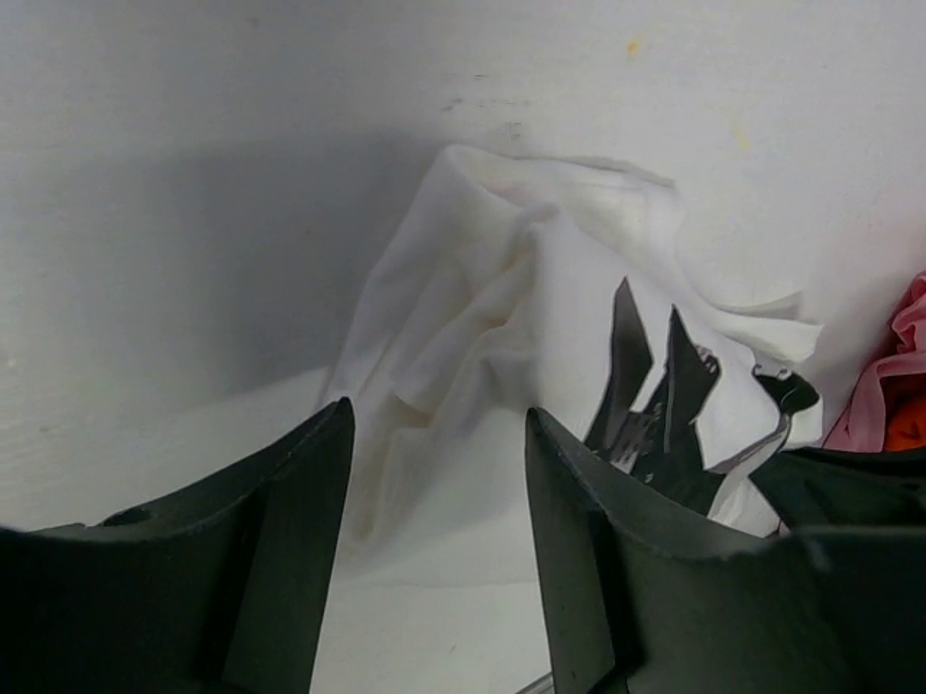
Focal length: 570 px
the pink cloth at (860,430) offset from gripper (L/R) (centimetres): 32.0 to the right
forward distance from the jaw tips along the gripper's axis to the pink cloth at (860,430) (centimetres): 15.7
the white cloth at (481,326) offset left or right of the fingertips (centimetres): 1.1 to the right
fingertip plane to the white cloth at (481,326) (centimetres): 2.7
